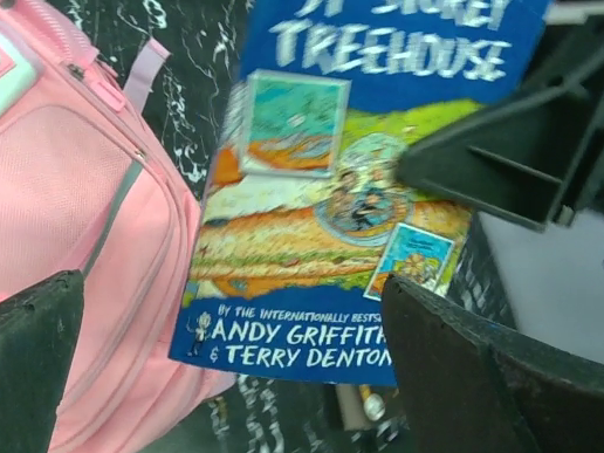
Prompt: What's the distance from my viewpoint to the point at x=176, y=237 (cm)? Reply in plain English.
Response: It's about 41.2 cm away.

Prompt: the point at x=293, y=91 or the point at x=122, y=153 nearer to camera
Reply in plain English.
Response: It looks like the point at x=293, y=91 is nearer.

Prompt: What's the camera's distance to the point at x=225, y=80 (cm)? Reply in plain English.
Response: That's 59.6 cm.

